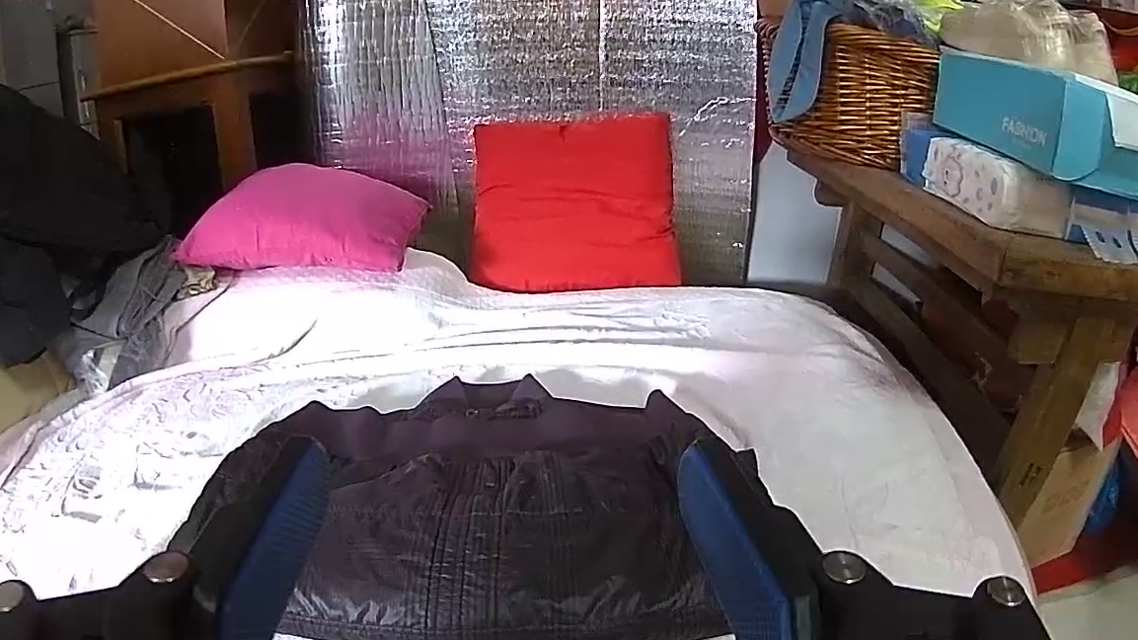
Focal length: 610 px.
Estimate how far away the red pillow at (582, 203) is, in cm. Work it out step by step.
Real size ~ 41.0 cm
Edges: (474, 209), (673, 198)
Size in the image = sqrt((673 - 474)**2 + (209 - 198)**2) = 199 px
Distance from the camera = focal length * real size / size in the image = 610 * 41.0 / 199 = 125.7 cm
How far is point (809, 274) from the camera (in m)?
1.36
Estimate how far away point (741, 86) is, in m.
1.18
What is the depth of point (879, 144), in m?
0.80
